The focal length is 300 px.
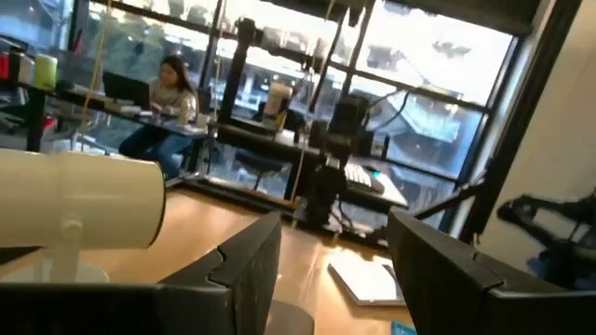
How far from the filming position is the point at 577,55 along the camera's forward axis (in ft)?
7.998

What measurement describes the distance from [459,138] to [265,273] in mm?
3911

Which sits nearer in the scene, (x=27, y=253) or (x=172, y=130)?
(x=27, y=253)

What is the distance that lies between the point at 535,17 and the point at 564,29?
349.9cm

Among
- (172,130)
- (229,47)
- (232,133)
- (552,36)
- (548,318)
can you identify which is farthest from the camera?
(229,47)

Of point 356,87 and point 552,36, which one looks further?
point 356,87

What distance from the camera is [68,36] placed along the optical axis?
3.202 metres

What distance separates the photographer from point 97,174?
0.297 m

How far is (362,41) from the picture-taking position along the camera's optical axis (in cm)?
339.3

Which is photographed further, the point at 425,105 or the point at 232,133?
the point at 425,105

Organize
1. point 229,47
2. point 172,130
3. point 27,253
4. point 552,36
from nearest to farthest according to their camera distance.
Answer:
point 27,253 → point 552,36 → point 172,130 → point 229,47

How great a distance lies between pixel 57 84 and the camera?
6.476 ft

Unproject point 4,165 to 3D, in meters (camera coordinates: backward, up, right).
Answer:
(-0.249, 0.005, -0.248)

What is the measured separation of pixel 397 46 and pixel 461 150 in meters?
1.416

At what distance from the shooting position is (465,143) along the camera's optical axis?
3500mm

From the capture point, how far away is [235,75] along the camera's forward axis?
3.631ft

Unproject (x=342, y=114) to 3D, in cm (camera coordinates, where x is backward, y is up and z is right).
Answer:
(-60.2, 11.1, 8.2)

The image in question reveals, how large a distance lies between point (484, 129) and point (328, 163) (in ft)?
11.352

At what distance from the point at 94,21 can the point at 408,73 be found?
3453 millimetres

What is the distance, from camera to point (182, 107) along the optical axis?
2.458 m

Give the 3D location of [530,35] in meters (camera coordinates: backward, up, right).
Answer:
(-3.227, 1.462, 2.483)

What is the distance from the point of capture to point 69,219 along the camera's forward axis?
0.272 meters

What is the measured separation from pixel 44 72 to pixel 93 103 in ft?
1.146
